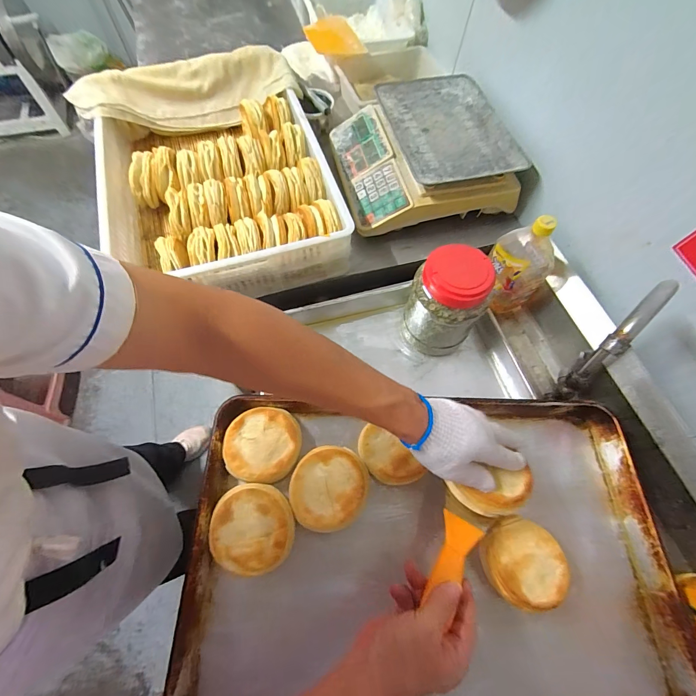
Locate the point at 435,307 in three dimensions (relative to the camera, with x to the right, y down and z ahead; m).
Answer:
(0.138, -0.064, 0.530)

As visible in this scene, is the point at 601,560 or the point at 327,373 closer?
the point at 327,373

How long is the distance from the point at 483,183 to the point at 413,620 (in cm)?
72.5

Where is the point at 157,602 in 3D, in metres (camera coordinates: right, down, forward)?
(-0.623, 0.830, 1.100)

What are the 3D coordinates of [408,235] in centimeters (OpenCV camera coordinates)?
(13.3, -24.8, 74.4)

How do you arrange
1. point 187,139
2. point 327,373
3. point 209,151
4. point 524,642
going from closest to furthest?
point 327,373 → point 524,642 → point 209,151 → point 187,139

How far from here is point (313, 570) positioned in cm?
46.3

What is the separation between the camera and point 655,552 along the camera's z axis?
450mm

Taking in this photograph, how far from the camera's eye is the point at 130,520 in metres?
0.623

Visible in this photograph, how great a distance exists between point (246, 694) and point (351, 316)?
565mm

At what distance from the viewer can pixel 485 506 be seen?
0.414 m

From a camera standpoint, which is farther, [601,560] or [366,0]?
[366,0]

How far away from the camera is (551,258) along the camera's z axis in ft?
1.997

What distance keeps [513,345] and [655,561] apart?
0.382 metres

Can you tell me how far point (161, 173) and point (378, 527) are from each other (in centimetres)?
75.0

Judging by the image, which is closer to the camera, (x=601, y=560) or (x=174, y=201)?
(x=601, y=560)

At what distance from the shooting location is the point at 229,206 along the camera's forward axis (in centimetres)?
62.0

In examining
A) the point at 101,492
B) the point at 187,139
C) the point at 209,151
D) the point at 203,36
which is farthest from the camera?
the point at 203,36

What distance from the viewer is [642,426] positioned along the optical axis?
536 millimetres

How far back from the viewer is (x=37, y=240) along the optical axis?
0.676ft

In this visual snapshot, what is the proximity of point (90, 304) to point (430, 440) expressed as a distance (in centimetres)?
32.2

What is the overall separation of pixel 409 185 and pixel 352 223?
0.608ft

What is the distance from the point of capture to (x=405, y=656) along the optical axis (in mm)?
297
